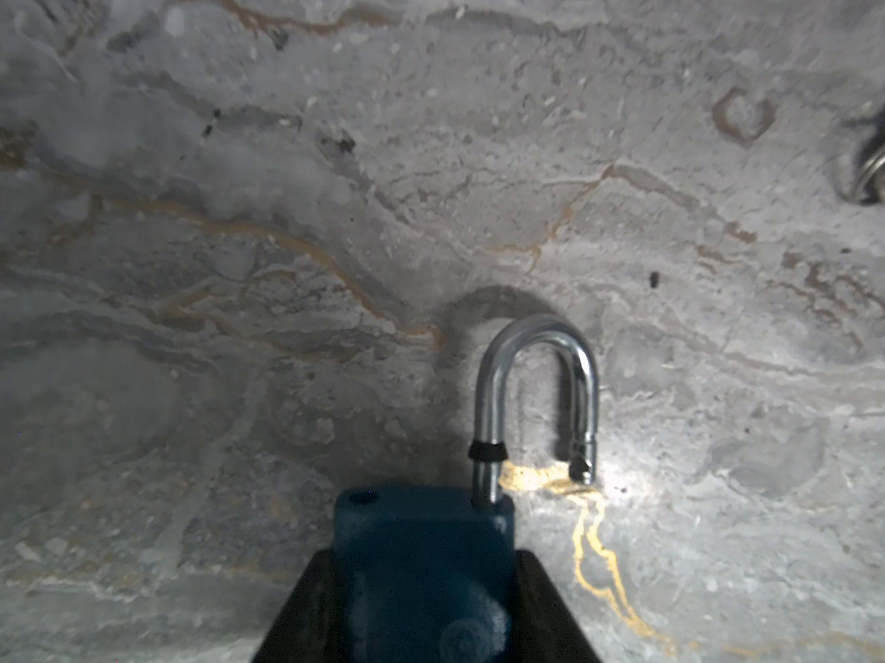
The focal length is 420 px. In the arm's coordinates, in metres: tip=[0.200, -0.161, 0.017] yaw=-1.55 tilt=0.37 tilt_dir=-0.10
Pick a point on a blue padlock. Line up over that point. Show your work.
Blue padlock: at (423, 542)
Where the gripper would land: (424, 585)
Error right in the picture ≈ -0.001 m
Error up in the picture ≈ 0.016 m
Picture right, in the arm's axes = (cos(yaw), sin(yaw)) = (cos(-1.55), sin(-1.55)) = (0.021, -1.000)
Picture up, in the arm's axes = (-sin(yaw), cos(yaw)) = (1.000, 0.021)
Move = error right × picture right + error up × picture up = -0.001 × (0.021, -1.000) + 0.016 × (1.000, 0.021) = (0.016, 0.001) m
Goal = tip + move = (0.200, -0.161) + (0.016, 0.001) = (0.216, -0.160) m
Length of the move = √(0.016² + 0.001²) = 0.016 m
Lined up to begin with (within 0.02 m)? 0.016 < 0.02, so yes
